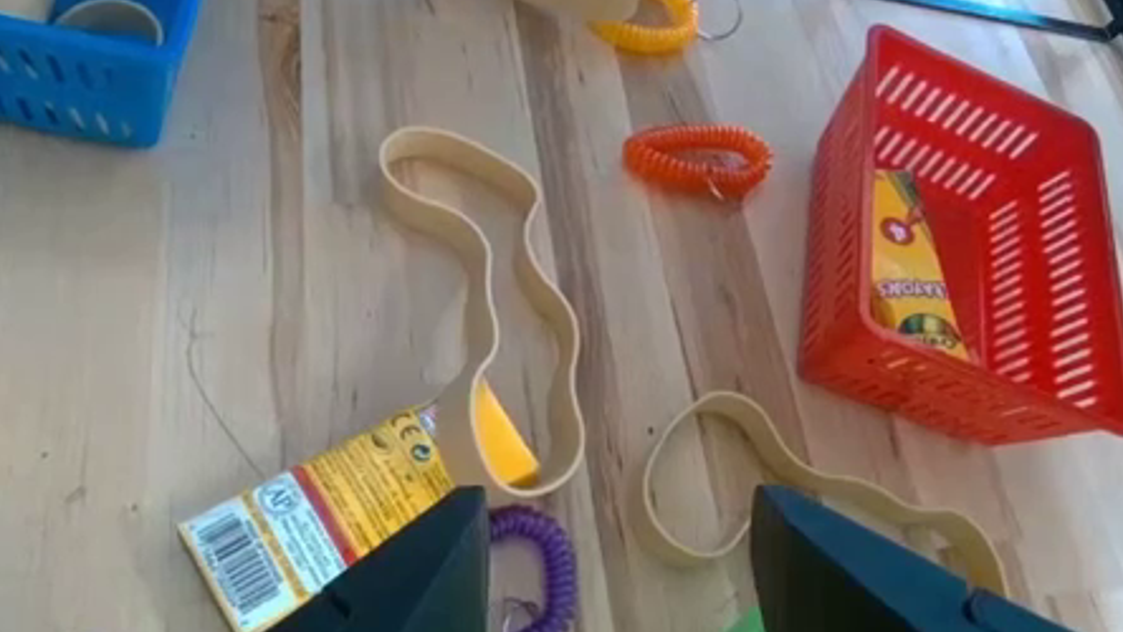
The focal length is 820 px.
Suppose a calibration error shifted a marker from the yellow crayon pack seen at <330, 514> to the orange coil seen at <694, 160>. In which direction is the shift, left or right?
right
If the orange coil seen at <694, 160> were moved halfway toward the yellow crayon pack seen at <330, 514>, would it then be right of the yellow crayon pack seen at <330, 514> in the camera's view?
yes
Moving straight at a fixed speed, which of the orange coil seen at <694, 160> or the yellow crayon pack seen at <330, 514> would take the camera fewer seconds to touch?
the yellow crayon pack
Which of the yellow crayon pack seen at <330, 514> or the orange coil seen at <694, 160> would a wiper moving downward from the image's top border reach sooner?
the orange coil
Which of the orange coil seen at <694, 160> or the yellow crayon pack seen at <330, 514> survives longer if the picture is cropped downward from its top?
the yellow crayon pack
